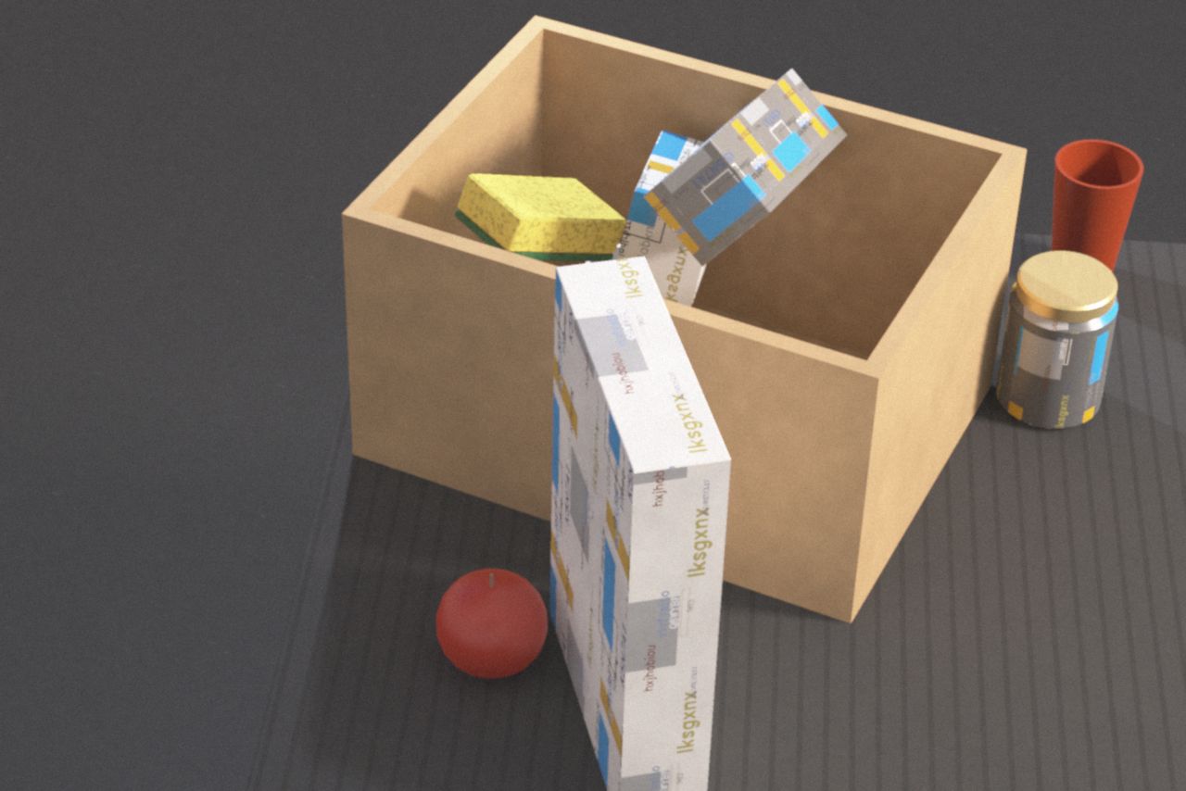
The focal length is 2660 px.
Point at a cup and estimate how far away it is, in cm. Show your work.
Location: (1093, 198)
Edges: (1054, 190), (1129, 212)
Apparent size = √((1129 - 1054)² + (212 - 190)²) = 78 px
True size ≈ 6.2 cm
Depth = focal length × true size / apparent size = 2660 × 6.2 / 78 = 211.4 cm
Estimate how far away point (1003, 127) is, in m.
3.506
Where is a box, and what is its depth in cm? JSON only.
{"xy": [635, 528], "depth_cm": 155.2}
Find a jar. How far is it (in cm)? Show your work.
Location: (1057, 340)
Edges: (1043, 427), (1072, 252)
Apparent size = √((1072 - 1043)² + (427 - 252)²) = 177 px
True size ≈ 13.4 cm
Depth = focal length × true size / apparent size = 2660 × 13.4 / 177 = 201.4 cm
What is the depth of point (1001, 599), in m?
1.887
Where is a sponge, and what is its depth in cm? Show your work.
Location: (540, 218)
Edges: (455, 214), (625, 222)
Apparent size = √((625 - 455)² + (222 - 214)²) = 170 px
True size ≈ 12.3 cm
Depth = focal length × true size / apparent size = 2660 × 12.3 / 170 = 192.5 cm
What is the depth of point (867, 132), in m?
1.975
